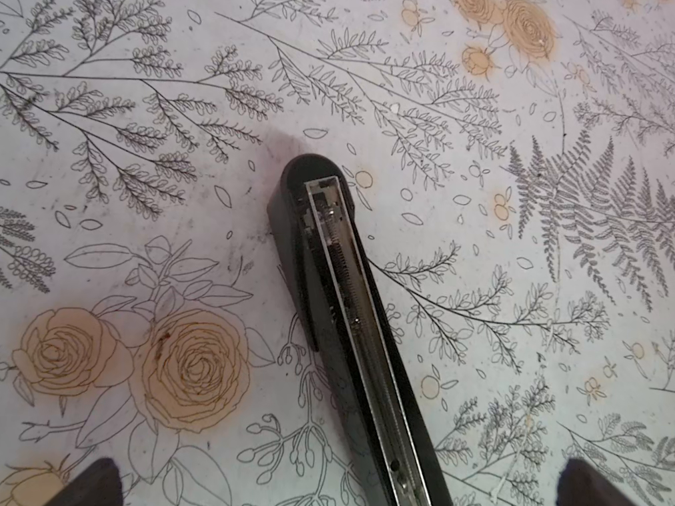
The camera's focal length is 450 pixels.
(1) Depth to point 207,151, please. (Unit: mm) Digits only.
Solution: 180
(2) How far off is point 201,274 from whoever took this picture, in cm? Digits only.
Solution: 17
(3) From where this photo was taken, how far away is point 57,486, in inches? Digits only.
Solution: 6
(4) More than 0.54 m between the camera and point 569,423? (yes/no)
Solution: no
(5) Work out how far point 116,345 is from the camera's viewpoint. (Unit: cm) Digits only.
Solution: 16
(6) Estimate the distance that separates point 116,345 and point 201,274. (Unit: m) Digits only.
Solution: 0.04
